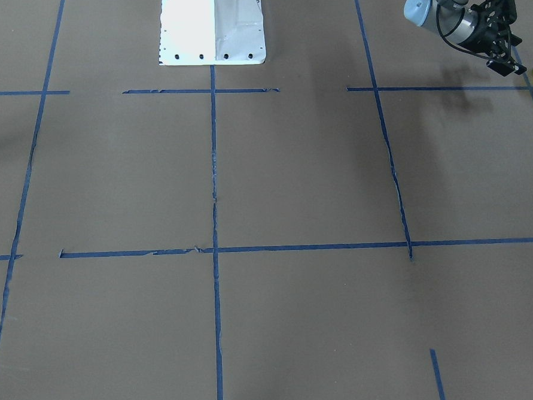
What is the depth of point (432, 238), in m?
0.866
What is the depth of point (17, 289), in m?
0.784
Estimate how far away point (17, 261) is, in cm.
80.9
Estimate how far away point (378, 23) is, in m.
1.116
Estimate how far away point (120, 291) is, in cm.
79.1
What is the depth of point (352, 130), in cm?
96.9
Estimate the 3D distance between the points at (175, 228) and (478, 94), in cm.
81.3
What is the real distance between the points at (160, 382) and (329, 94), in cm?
73.6
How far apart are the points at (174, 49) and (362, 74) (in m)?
0.472
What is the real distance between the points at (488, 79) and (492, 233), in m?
0.428
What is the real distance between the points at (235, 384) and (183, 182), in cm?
41.5
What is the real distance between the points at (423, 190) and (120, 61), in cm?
78.0
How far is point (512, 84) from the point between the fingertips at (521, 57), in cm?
8.5
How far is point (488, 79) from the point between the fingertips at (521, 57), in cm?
8.6
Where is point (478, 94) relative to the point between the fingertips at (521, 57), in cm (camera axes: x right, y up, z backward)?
-7.7, -7.6, -4.3
